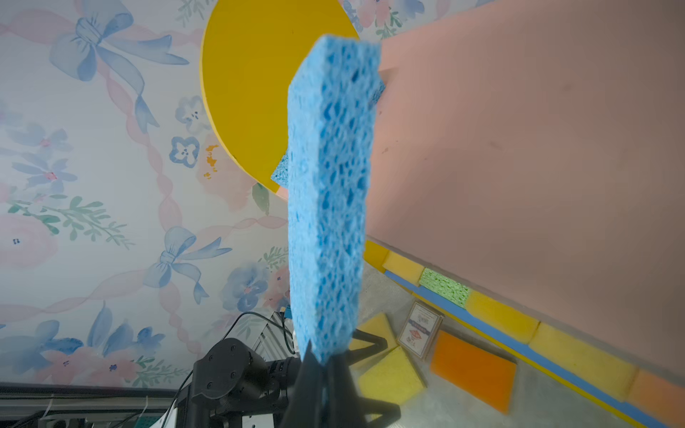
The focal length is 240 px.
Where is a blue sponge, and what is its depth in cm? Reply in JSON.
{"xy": [331, 112], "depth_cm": 6.2}
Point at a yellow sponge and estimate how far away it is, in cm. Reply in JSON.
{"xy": [493, 312], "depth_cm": 29.2}
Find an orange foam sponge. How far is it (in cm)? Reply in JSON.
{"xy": [474, 369], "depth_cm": 39.4}
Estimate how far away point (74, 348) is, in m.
0.493
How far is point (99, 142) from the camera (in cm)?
42.1
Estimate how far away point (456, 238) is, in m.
0.125
